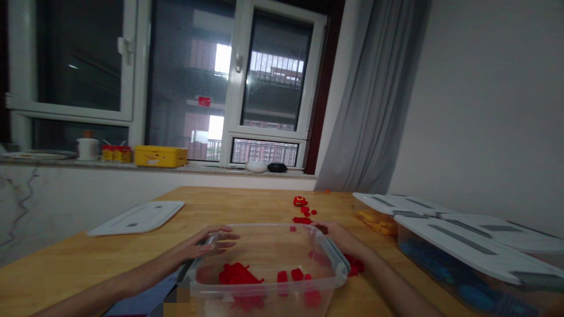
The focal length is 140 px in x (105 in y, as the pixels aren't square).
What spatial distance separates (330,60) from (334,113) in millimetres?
495

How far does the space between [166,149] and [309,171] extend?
87.9 cm

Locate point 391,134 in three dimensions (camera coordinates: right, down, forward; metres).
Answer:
(0.721, -0.225, 0.970)

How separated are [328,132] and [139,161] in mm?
1163

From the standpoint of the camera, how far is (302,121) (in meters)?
1.082

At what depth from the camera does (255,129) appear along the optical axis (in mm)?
1032

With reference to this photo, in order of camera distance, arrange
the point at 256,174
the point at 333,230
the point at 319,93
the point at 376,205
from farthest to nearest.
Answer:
the point at 319,93 → the point at 256,174 → the point at 376,205 → the point at 333,230

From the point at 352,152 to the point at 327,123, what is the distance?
322 mm

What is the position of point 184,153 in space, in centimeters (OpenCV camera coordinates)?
(-65.7, -5.2, 91.6)

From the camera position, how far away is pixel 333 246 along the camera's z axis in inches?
11.32

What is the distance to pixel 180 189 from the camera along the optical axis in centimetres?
78.0

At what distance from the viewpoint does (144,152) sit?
788 millimetres

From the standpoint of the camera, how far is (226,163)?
1008mm

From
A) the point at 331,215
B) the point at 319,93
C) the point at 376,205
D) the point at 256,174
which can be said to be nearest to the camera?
the point at 376,205

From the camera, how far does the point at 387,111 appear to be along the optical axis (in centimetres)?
93.5

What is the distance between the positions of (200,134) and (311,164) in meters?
8.523

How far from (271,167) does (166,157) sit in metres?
0.615

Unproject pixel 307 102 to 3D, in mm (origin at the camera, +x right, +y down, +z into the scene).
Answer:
(164, -573, 1071)

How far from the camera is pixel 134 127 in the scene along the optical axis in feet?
2.852

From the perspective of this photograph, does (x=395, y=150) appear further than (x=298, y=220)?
Yes

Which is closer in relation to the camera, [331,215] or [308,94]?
[331,215]

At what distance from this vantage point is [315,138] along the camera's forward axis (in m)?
1.002

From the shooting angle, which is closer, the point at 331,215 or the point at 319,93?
the point at 331,215
